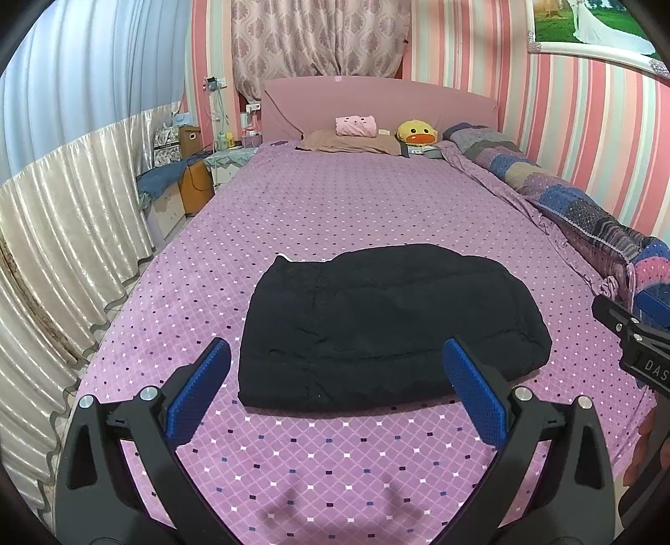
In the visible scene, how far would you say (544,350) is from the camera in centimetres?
33.8

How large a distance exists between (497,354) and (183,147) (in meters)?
2.289

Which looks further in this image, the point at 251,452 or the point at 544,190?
the point at 544,190

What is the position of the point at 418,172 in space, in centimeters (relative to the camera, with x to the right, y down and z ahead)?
(44.3, -50.7, 125.3)

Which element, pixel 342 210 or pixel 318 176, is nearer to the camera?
pixel 342 210

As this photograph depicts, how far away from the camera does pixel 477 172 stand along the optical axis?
1236 mm

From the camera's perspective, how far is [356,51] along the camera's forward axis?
1471 millimetres

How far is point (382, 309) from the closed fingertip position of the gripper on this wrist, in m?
0.259

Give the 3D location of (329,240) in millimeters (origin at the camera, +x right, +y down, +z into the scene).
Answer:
(-12, -81, 726)

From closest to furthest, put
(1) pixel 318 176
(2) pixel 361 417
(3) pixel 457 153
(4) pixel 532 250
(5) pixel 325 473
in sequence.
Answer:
(5) pixel 325 473
(2) pixel 361 417
(4) pixel 532 250
(1) pixel 318 176
(3) pixel 457 153

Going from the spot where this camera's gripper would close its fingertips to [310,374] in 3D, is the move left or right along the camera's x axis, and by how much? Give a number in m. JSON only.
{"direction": "left", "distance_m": 0.032}

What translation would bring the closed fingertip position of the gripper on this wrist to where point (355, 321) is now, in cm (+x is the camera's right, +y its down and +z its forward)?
(3.1, 4.1, 24.2)

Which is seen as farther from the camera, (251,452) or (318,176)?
(318,176)

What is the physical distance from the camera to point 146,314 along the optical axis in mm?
490

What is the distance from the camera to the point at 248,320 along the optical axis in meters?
0.387

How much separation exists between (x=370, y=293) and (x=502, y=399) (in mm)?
336

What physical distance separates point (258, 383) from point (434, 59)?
2.320 metres

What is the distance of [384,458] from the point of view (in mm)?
285

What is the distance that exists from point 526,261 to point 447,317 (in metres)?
0.532

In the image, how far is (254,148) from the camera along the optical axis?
6.009 ft

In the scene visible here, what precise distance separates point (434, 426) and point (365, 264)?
306mm

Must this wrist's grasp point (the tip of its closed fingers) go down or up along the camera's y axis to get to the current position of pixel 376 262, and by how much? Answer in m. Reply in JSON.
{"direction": "up", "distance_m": 0.046}

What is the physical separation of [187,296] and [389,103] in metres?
1.850

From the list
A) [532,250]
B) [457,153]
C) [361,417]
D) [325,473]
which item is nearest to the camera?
[325,473]

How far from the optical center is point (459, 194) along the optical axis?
1038 millimetres

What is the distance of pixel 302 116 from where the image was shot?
1.704 meters

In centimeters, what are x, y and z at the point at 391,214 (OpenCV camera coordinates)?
(19.5, -18.4, 85.1)
